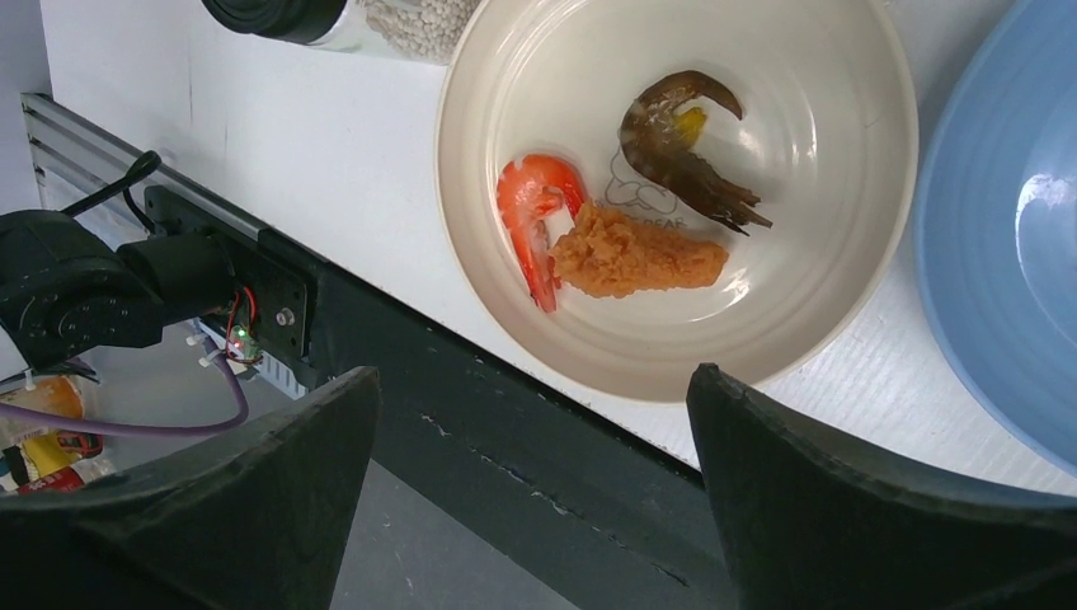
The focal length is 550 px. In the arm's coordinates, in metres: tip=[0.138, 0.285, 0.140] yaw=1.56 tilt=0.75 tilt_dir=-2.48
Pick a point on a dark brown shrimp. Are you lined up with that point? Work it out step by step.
Dark brown shrimp: pixel (667, 164)
Spot straight below the gripper: (655, 289)
Offset right in the image ≈ -0.003 m
Offset up in the image ≈ 0.050 m
Image right, in the arm's axes = (cos(yaw), sin(yaw)) = (cos(1.56), sin(1.56)) = (0.011, 1.000)
Image up, in the arm's axes = (-sin(yaw), cos(yaw)) = (-1.000, 0.011)
Move = offset right × image right + offset up × image up = -0.003 × (0.011, 1.000) + 0.050 × (-1.000, 0.011) = (-0.050, -0.002) m
New position = tip + move = (0.138, 0.285) + (-0.050, -0.002) = (0.088, 0.283) m
Distance to move = √((-0.050)² + (-0.002)²) = 0.050 m
Lined up (within 0.02 m)? 0.050 ≥ 0.02, so no
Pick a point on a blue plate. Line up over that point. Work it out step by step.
Blue plate: pixel (996, 191)
Spot straight below the gripper: (655, 289)
Offset right in the image ≈ 0.109 m
Offset up in the image ≈ 0.044 m
Image right, in the arm's axes = (cos(yaw), sin(yaw)) = (cos(1.56), sin(1.56)) = (0.011, 1.000)
Image up, in the arm's axes = (-sin(yaw), cos(yaw)) = (-1.000, 0.011)
Move = offset right × image right + offset up × image up = 0.109 × (0.011, 1.000) + 0.044 × (-1.000, 0.011) = (-0.043, 0.109) m
New position = tip + move = (0.138, 0.285) + (-0.043, 0.109) = (0.095, 0.394) m
Distance to move = √((-0.043)² + 0.109²) = 0.117 m
Lined up before moving (within 0.02 m)? 0.117 ≥ 0.02, so no
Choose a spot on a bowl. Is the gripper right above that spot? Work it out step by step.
Bowl: pixel (559, 60)
Spot straight below the gripper: (655, 289)
Offset right in the image ≈ -0.056 m
Offset up in the image ≈ 0.093 m
Image right, in the arm's axes = (cos(yaw), sin(yaw)) = (cos(1.56), sin(1.56)) = (0.011, 1.000)
Image up, in the arm's axes = (-sin(yaw), cos(yaw)) = (-1.000, 0.011)
Move = offset right × image right + offset up × image up = -0.056 × (0.011, 1.000) + 0.093 × (-1.000, 0.011) = (-0.094, -0.055) m
New position = tip + move = (0.138, 0.285) + (-0.094, -0.055) = (0.044, 0.230) m
Distance to move = √((-0.094)² + (-0.055)²) = 0.109 m
Lined up (within 0.02 m)? 0.109 ≥ 0.02, so no
